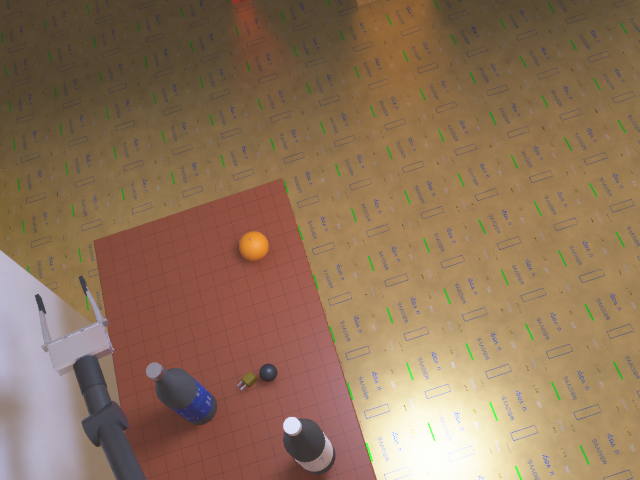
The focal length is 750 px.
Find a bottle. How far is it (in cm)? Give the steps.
Position in the image: (308, 445)
Opposite edges: (294, 458), (321, 430)
Span in the image = sqrt((321 - 294)^2 + (458 - 430)^2) = 39 px
Real span: about 7.2 cm
Distance from the camera = focal length * real span / span in the image = 750 * 7.2 / 39 = 138.5 cm
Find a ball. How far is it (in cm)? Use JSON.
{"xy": [268, 372], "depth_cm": 163.7}
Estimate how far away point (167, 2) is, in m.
3.142
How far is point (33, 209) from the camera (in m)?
2.781
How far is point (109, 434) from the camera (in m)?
1.315
